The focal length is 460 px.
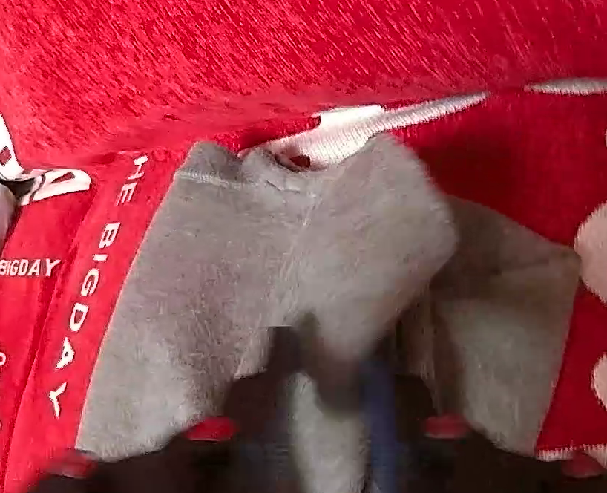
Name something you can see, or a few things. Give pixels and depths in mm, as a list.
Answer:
- grey garment [306,255]: 160 mm

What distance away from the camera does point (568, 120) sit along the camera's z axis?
7.14 inches

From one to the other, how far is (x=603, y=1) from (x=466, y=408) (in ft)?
0.466

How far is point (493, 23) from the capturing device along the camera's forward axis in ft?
0.442

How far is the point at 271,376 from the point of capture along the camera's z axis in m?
0.102

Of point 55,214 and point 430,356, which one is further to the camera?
point 55,214

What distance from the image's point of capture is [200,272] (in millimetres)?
221

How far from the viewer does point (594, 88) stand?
0.180 metres

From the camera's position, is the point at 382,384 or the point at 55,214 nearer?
the point at 382,384

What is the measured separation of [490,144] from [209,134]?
187 millimetres

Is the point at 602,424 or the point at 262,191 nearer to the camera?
the point at 602,424

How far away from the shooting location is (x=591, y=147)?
16.9cm

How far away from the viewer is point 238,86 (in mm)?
212

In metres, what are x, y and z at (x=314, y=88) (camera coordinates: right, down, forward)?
(0.005, -0.072, 0.200)

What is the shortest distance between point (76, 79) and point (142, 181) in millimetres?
164

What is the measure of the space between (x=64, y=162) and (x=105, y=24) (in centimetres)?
25.6

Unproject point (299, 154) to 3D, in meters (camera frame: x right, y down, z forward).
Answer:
(-0.003, -0.057, 0.281)

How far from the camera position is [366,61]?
0.569ft
